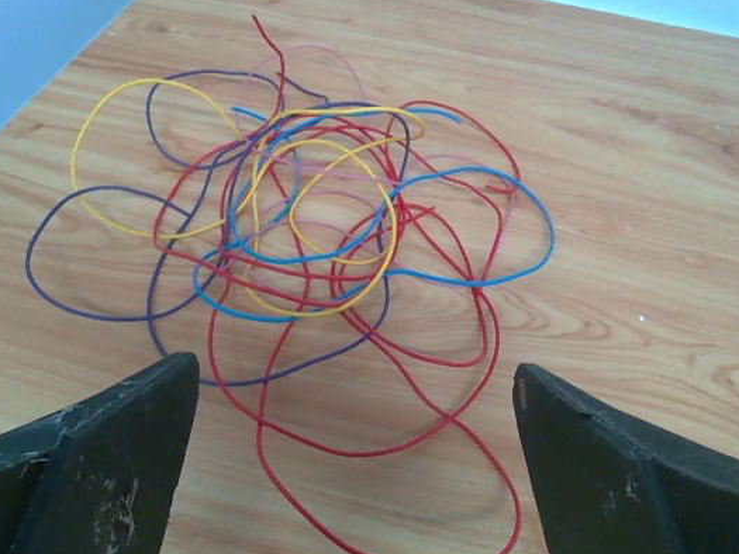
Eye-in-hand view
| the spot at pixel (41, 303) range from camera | 24.4 centimetres |
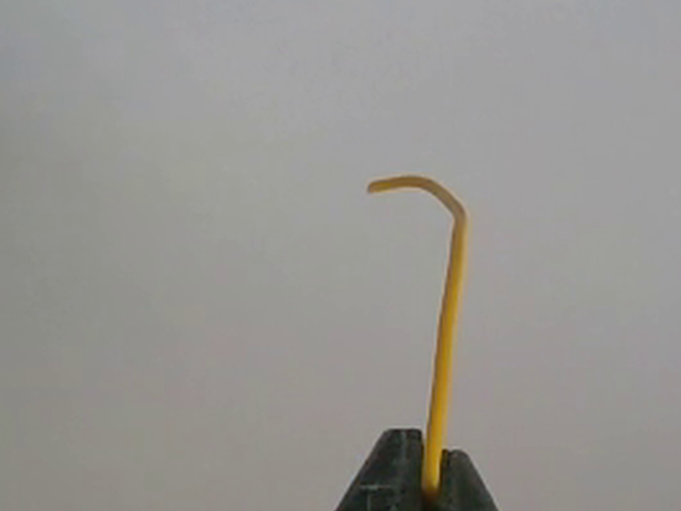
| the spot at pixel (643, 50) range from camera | 51.3 centimetres |
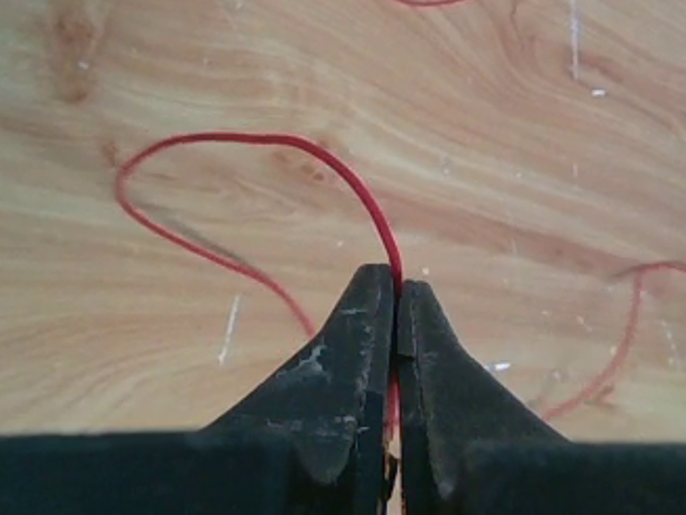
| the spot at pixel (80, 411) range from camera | 23.6 centimetres |
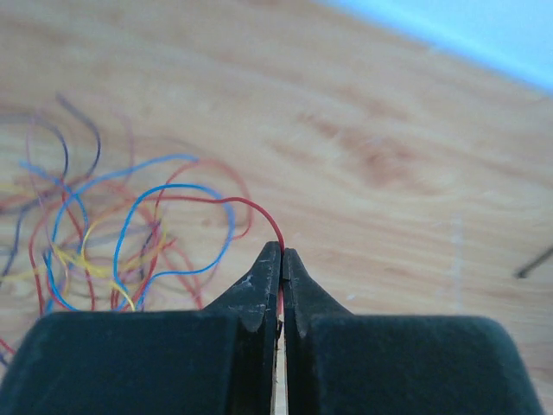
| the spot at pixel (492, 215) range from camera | 38.8 centimetres |
